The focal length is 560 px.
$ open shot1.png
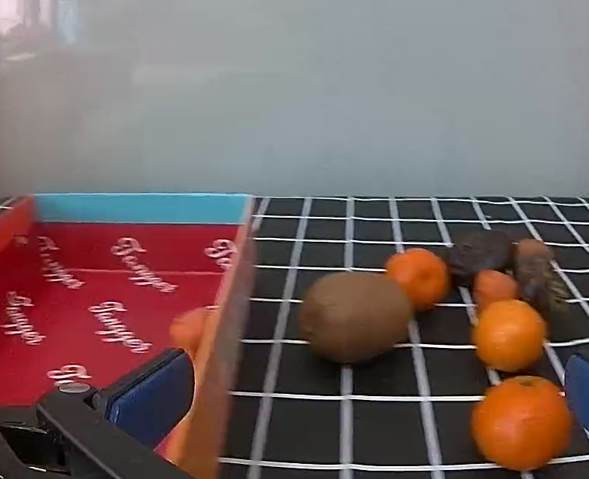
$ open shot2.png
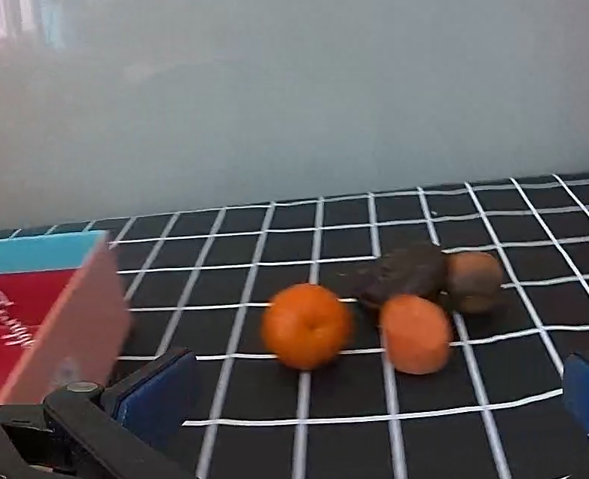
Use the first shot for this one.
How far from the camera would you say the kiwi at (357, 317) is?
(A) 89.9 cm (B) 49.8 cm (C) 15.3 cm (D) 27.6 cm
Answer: (D) 27.6 cm
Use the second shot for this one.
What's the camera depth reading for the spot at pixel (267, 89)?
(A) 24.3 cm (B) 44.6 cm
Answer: (B) 44.6 cm
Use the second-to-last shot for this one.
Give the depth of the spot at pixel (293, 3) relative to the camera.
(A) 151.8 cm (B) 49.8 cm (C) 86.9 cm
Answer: (B) 49.8 cm
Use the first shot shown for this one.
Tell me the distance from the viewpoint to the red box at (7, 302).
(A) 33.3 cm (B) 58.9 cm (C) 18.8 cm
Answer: (A) 33.3 cm
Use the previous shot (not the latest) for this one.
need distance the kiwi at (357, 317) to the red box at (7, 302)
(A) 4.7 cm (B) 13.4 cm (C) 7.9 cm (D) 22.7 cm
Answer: (D) 22.7 cm
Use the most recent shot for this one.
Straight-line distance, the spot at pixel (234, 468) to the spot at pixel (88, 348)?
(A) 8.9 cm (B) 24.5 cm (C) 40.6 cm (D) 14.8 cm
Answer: (A) 8.9 cm
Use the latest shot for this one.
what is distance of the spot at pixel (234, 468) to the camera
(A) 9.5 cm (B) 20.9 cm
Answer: (B) 20.9 cm
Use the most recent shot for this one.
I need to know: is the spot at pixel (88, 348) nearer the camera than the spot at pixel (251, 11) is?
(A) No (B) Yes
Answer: (B) Yes
